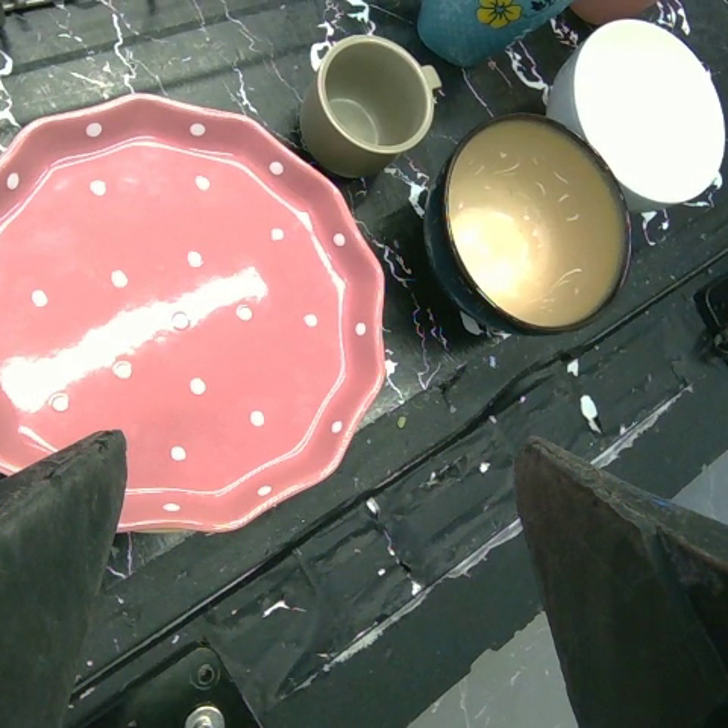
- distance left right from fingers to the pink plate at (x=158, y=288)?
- Around 7.5 centimeters to the left.
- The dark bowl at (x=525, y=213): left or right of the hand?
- Looks like right.
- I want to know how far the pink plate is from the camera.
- Estimated at 29.7 centimeters.
